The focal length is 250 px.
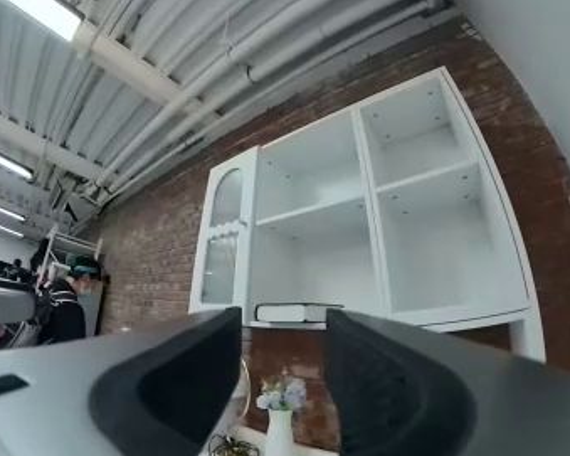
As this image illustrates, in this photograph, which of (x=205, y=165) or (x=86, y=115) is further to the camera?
(x=86, y=115)

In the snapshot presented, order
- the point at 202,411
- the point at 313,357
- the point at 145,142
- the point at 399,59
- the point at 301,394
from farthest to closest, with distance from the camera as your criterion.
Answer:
the point at 145,142
the point at 399,59
the point at 313,357
the point at 301,394
the point at 202,411

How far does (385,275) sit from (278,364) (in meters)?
0.68

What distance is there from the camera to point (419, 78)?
0.62 meters

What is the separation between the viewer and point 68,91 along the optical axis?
5.698ft

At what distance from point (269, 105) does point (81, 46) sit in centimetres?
137.6

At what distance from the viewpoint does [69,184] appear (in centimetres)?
306.5

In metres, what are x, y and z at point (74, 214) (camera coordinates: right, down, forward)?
(-3.187, -0.096, 3.233)

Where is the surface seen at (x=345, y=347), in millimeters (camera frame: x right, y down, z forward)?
(22, 45, 92)

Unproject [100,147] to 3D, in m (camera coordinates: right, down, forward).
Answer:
(-2.245, -0.902, 2.562)

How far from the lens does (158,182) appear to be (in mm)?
2401

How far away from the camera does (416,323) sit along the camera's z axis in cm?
48.8

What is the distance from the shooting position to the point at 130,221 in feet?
8.44

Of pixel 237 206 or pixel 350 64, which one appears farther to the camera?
pixel 350 64

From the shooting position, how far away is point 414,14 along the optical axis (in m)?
0.89

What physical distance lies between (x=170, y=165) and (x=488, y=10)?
2.55 meters

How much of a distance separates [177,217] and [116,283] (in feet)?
3.76

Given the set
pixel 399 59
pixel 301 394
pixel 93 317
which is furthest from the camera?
pixel 93 317

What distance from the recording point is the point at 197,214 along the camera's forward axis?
5.598ft

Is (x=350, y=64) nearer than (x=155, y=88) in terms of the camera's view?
Yes

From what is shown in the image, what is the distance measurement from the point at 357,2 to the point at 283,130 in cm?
80.2

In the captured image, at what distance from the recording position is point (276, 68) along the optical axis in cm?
121.5

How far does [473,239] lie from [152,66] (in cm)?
222.5
